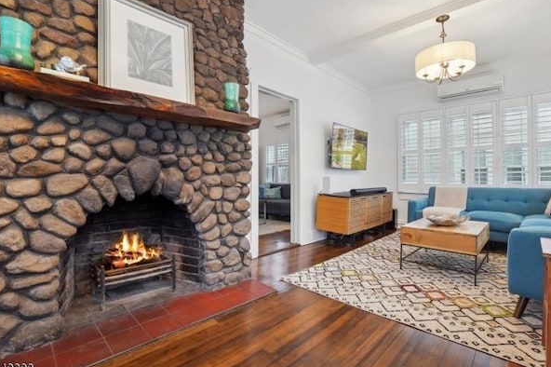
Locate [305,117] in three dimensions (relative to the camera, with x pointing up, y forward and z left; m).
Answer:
(1.00, 4.13, -0.46)

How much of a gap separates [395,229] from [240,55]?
164 inches

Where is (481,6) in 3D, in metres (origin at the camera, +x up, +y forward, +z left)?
(1.85, 2.77, -2.15)

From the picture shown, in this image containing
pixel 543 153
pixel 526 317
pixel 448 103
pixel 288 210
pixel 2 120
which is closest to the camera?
pixel 2 120

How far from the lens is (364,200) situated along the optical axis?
13.8ft

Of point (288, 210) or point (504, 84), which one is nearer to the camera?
point (504, 84)

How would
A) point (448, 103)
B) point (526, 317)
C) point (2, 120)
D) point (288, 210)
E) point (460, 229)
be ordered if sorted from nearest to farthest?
point (2, 120) < point (526, 317) < point (460, 229) < point (448, 103) < point (288, 210)

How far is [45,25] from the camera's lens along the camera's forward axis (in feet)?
5.30

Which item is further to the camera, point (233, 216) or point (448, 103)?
point (448, 103)

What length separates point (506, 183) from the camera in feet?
14.2

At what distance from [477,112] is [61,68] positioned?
5555 mm

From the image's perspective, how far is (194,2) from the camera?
7.50 feet

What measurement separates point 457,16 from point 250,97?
2.49 meters

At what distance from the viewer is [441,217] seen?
289 cm

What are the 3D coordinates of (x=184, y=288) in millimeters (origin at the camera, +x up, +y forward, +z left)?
(-912, 2418, 790)

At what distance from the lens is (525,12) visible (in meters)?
2.89

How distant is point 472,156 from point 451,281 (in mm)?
2993

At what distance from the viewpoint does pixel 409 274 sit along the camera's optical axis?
2.80 m

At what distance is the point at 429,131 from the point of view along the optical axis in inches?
200

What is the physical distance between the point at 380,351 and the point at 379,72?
14.6ft

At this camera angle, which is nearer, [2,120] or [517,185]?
[2,120]

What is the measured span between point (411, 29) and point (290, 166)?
2291mm

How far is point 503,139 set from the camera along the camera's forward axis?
433 cm
